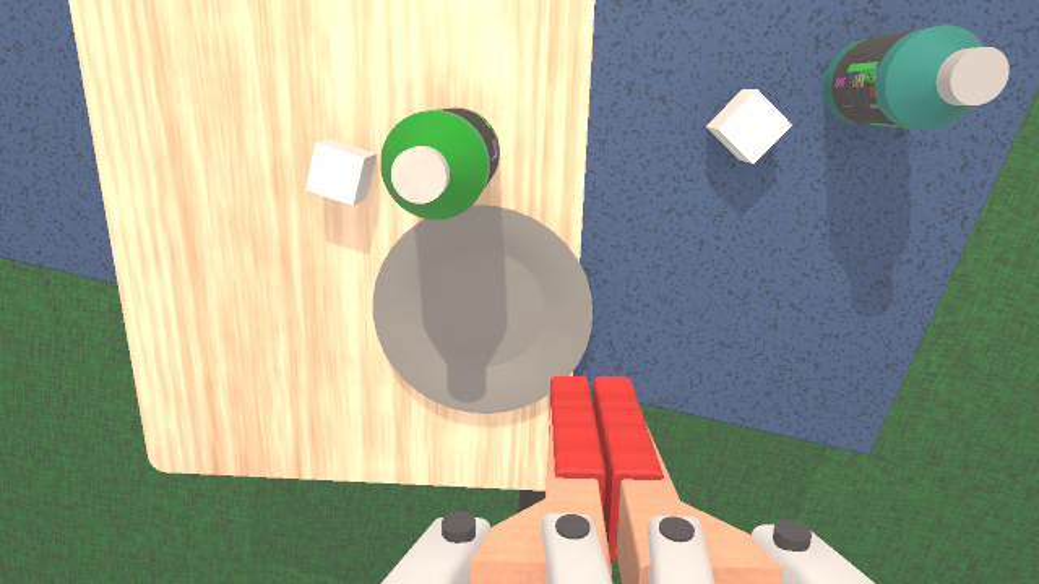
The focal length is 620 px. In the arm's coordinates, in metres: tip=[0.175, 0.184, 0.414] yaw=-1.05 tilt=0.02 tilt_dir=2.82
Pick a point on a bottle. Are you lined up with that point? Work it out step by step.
Bottle: at (432, 169)
Spot straight below the gripper: (558, 183)
Gap right in the picture: about -0.071 m
Gap up in the picture: about 0.027 m
Picture right, in the arm's axes = (cos(yaw), sin(yaw)) = (cos(-1.05), sin(-1.05)) = (0.498, -0.867)
Picture up, in the arm's axes = (-sin(yaw), cos(yaw)) = (0.867, 0.498)
Move = gap right * picture right + gap up * picture up = -0.071 * (0.498, -0.867) + 0.027 * (0.867, 0.498) = (-0.012, 0.075) m
Target = tip + move = (0.175, 0.184) + (-0.012, 0.075) = (0.163, 0.259) m
Length of the move = sqrt((-0.012)^2 + 0.075^2) = 0.076 m
Lined up (within 0.02 m)? 0.076 >= 0.02, so no
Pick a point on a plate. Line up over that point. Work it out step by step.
Plate: at (482, 309)
Spot straight below the gripper: (558, 183)
Gap right in the picture: about -0.058 m
Gap up in the picture: about -0.104 m
Picture right, in the arm's axes = (cos(yaw), sin(yaw)) = (cos(-1.05), sin(-1.05)) = (0.498, -0.867)
Picture up, in the arm's axes = (-sin(yaw), cos(yaw)) = (0.867, 0.498)
Move = gap right * picture right + gap up * picture up = -0.058 * (0.498, -0.867) + (-0.104) * (0.867, 0.498) = (-0.119, -0.002) m
Target = tip + move = (0.175, 0.184) + (-0.119, -0.002) = (0.056, 0.182) m
Length of the move = sqrt((-0.119)^2 + (-0.002)^2) = 0.119 m
Lined up to begin with (within 0.02 m)? 0.119 >= 0.02, so no
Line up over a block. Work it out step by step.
Block: at (749, 125)
Spot straight below the gripper: (558, 183)
Gap right in the picture: about 0.131 m
Gap up in the picture: about 0.048 m
Picture right, in the arm's axes = (cos(yaw), sin(yaw)) = (cos(-1.05), sin(-1.05)) = (0.498, -0.867)
Picture up, in the arm's axes = (-sin(yaw), cos(yaw)) = (0.867, 0.498)
Move = gap right * picture right + gap up * picture up = 0.131 * (0.498, -0.867) + 0.048 * (0.867, 0.498) = (0.107, -0.090) m
Target = tip + move = (0.175, 0.184) + (0.107, -0.090) = (0.282, 0.094) m
Length of the move = sqrt(0.107^2 + (-0.090)^2) = 0.140 m
Lined up to begin with (within 0.02 m)? 0.140 >= 0.02, so no
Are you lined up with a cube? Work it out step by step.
Cube: at (340, 172)
Spot straight below the gripper: (558, 183)
Gap right in the picture: about -0.160 m
Gap up in the picture: about 0.010 m
Picture right, in the arm's axes = (cos(yaw), sin(yaw)) = (cos(-1.05), sin(-1.05)) = (0.498, -0.867)
Picture up, in the arm's axes = (-sin(yaw), cos(yaw)) = (0.867, 0.498)
Move = gap right * picture right + gap up * picture up = -0.160 * (0.498, -0.867) + 0.010 * (0.867, 0.498) = (-0.071, 0.144) m
Target = tip + move = (0.175, 0.184) + (-0.071, 0.144) = (0.104, 0.328) m
Length of the move = sqrt((-0.071)^2 + 0.144^2) = 0.161 m
Lined up (within 0.02 m)? 0.161 >= 0.02, so no
